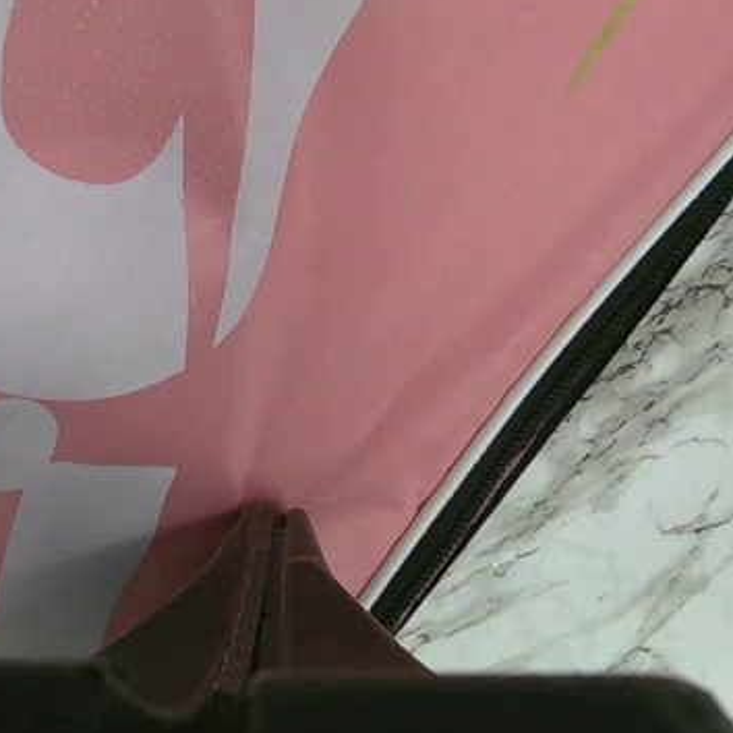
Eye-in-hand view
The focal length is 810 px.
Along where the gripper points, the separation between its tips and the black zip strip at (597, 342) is 4.1 cm.
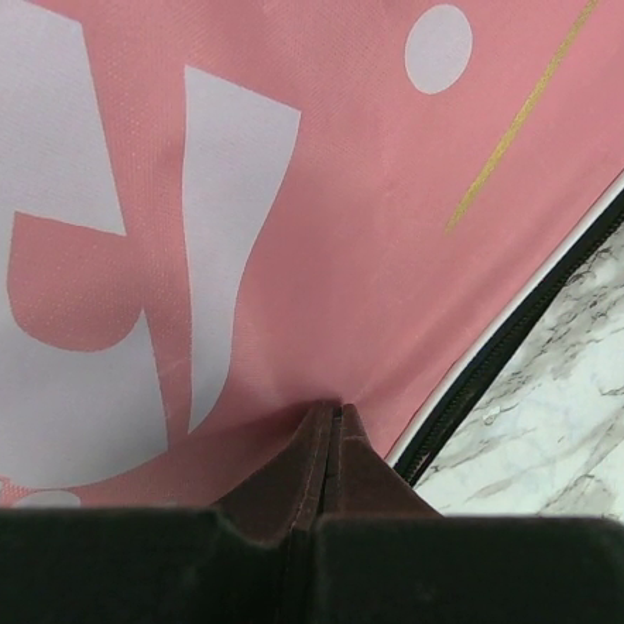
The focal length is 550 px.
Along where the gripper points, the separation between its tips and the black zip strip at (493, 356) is 2.2 cm.
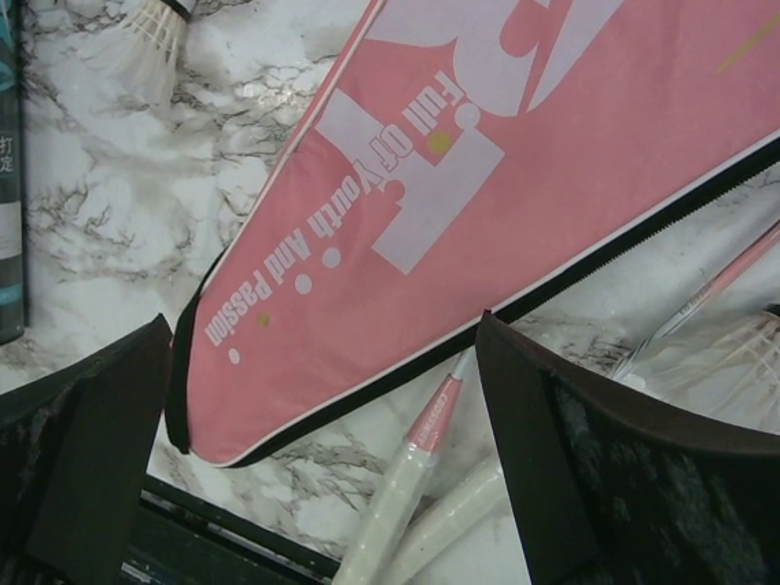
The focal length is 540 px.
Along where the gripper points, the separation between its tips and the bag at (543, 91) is 13.9 cm.
